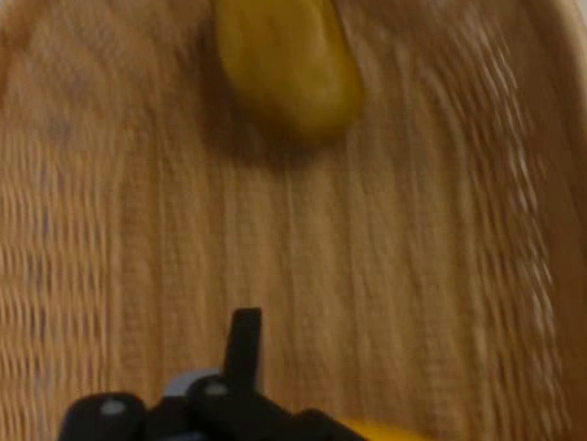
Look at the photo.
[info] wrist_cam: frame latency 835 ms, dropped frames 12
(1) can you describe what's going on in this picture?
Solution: it's a slightly blurry view down into a brown woven basket with a smooth yellowish item near the top. black gripper parts poke in at the bottom, and a bit of something bright yellow shows at the bottom edge.
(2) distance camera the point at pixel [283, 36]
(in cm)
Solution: 31.5 cm
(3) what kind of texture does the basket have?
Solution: it has a woven, wicker-like texture with ridges running along the bottom.
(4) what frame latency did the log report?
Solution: 835 ms
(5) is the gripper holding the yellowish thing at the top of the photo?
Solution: no, it's just resting in the basket away from the gripper.
